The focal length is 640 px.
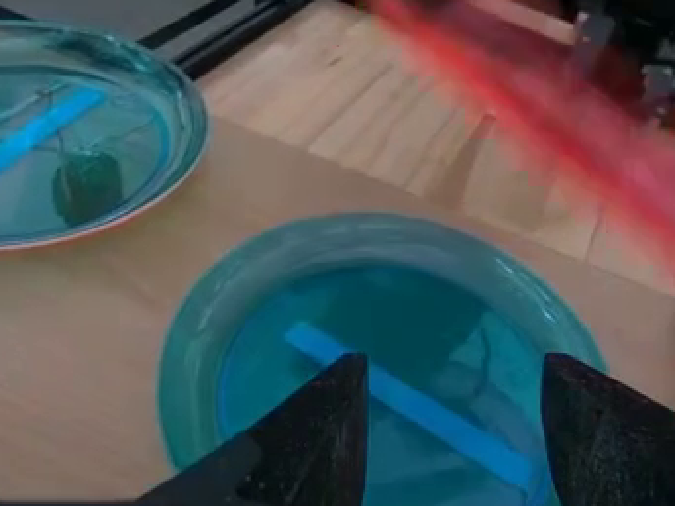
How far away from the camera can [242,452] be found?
0.071m

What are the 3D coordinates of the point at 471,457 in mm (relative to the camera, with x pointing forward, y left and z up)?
(210, -46, -70)

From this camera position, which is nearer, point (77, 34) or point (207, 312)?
point (207, 312)

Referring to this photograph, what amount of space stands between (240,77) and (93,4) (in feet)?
7.032

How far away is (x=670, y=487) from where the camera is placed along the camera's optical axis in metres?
0.062

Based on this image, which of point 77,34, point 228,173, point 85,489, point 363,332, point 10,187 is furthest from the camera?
point 77,34

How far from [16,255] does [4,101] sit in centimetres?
9.8

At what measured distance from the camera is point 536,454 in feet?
0.699

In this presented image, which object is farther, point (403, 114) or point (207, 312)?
point (403, 114)

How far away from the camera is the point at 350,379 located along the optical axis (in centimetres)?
9.3

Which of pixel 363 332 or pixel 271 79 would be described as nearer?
pixel 363 332

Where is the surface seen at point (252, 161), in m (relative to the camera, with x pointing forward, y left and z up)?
(0.307, 0.039, 0.043)

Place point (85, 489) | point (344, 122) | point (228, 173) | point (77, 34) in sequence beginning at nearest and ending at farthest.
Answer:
1. point (85, 489)
2. point (228, 173)
3. point (77, 34)
4. point (344, 122)

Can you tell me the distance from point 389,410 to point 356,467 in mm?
133

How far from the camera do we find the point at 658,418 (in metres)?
0.075

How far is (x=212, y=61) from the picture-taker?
0.631 meters

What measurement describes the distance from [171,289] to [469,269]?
118 millimetres

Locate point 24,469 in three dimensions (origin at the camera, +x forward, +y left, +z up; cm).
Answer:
(19.2, 9.0, -6.3)

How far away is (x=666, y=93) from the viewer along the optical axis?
691 mm

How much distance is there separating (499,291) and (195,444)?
0.132 metres

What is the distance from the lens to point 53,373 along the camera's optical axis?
0.706 feet

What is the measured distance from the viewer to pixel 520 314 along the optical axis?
25.0cm

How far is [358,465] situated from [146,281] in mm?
173
